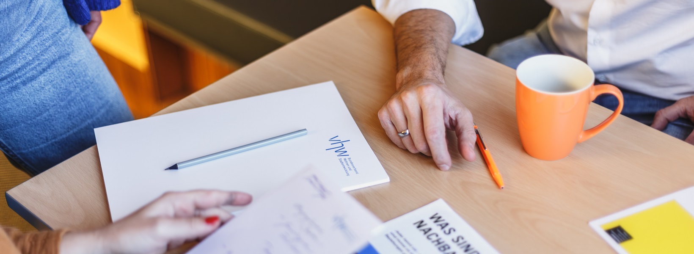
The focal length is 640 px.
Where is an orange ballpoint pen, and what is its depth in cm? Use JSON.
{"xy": [488, 159], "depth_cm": 72.0}
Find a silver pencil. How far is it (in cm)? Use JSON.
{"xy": [237, 150], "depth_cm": 72.1}
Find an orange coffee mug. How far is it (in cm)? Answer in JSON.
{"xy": [557, 105], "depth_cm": 66.0}
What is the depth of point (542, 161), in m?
0.731
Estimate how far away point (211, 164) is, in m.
0.709
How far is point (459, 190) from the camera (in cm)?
69.3
